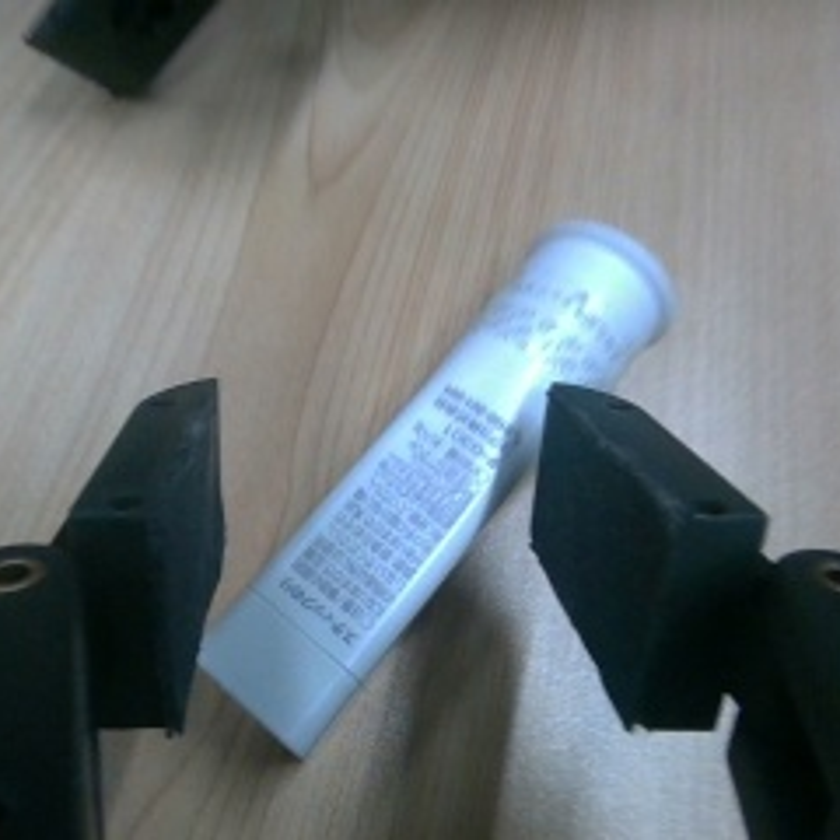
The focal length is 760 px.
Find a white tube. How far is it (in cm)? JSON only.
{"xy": [446, 502], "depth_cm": 11.4}
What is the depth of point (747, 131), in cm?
16.3
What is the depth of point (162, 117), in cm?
16.5
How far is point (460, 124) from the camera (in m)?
0.163
